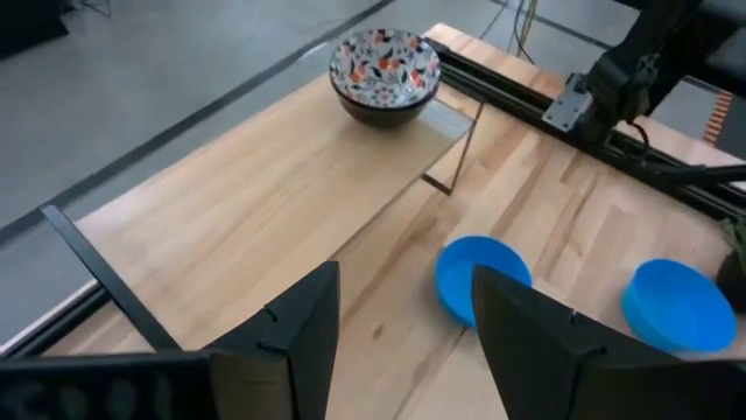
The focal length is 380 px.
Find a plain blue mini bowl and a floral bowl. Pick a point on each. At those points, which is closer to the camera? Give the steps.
Plain blue mini bowl: pixel (470, 251), depth ≈ 50.6 cm
Floral bowl: pixel (385, 64), depth ≈ 44.6 cm
Comparison: 44.6 < 50.6
Closer: floral bowl
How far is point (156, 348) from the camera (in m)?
0.263
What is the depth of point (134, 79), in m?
2.010
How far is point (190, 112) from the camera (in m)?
1.911
